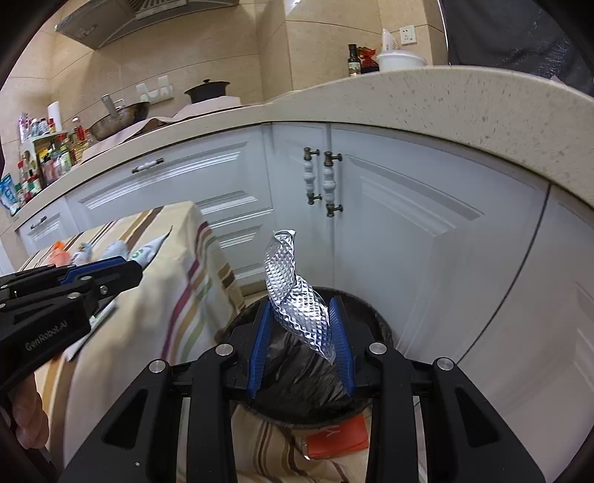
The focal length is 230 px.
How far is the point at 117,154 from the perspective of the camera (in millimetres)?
497

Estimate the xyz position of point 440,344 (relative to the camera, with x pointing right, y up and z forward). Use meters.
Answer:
(0.176, -0.118, 0.228)

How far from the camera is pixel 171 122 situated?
0.564 meters

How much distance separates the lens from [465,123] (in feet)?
0.359

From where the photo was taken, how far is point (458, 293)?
19.3 cm

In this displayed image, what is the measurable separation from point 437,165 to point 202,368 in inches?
9.11

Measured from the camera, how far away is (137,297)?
0.622ft

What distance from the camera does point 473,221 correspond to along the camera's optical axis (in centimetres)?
15.9

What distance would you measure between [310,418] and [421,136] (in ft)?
1.252

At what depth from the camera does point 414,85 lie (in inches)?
5.25

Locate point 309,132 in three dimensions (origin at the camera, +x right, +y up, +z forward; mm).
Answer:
(18, 236, 417)

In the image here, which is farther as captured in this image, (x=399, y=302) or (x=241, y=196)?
(x=241, y=196)

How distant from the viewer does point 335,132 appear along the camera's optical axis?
33.8cm

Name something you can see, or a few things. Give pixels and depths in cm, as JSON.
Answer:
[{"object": "black bin", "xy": [297, 372], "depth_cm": 37.2}, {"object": "striped cloth", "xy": [167, 297], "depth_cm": 23.0}, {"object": "orange card", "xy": [338, 438], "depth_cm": 43.4}, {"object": "silver foil wrapper", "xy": [297, 286], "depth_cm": 12.8}, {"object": "speckled worktop", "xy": [446, 100], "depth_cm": 11.4}]

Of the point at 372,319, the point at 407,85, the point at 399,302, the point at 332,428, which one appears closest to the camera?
the point at 407,85

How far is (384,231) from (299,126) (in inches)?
12.33

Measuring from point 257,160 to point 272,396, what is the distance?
26.66 inches

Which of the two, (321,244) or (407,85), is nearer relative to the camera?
(407,85)
